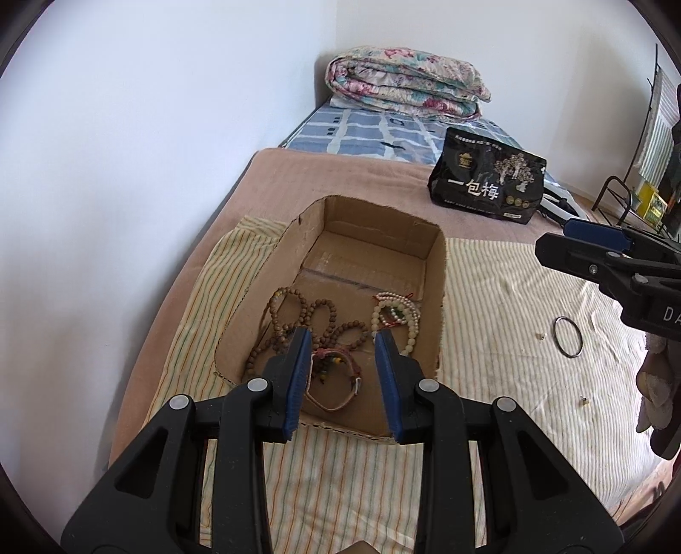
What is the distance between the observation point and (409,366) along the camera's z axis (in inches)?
3.47

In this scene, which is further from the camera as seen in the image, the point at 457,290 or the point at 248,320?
the point at 457,290

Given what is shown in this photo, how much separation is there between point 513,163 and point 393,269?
32.9 cm

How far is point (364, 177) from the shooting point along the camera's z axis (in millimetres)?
513

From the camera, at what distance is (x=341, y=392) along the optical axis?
0.227m

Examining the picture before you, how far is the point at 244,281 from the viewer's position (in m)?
0.309

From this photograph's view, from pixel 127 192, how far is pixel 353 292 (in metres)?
0.294

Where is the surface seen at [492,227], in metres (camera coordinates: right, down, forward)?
(0.281, -0.079, 0.430)

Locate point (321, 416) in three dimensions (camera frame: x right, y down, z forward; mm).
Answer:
(-19, 133, 211)

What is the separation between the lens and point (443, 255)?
0.920ft

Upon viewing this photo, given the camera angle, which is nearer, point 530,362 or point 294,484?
point 294,484

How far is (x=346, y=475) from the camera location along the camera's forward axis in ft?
0.584

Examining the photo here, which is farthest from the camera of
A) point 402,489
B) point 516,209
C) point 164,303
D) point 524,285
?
point 516,209

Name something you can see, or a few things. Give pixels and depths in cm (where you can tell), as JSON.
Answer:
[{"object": "folded floral quilt", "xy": [404, 85], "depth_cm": 89.8}, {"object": "black snack bag", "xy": [490, 183], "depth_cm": 41.9}, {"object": "strap bracelet", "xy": [336, 375]}, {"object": "cardboard box", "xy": [443, 298], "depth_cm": 23.9}, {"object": "black ring", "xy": [568, 337]}]

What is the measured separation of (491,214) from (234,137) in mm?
528

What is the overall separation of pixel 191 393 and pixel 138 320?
0.422ft

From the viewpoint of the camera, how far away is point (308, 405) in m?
0.216

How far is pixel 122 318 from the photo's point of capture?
8.92 inches
